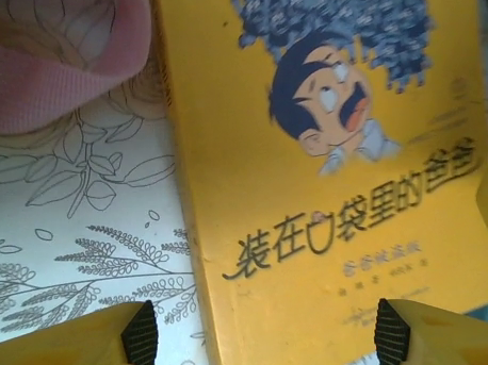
Sweeping across the image from its right edge, which of the pink backpack strap seen at (132, 31) or the book seen at (330, 178) would the gripper draw level with first? Answer: The book
If a hook dragged the book seen at (330, 178) horizontally until it lined up with the picture's centre, would it move right or left? Answer: Left
For a loop over y counting down from height-1 in top-left-origin pixel coordinates, which is reached first, the pink backpack strap seen at (132, 31) or the book seen at (330, 178)? Answer: The book
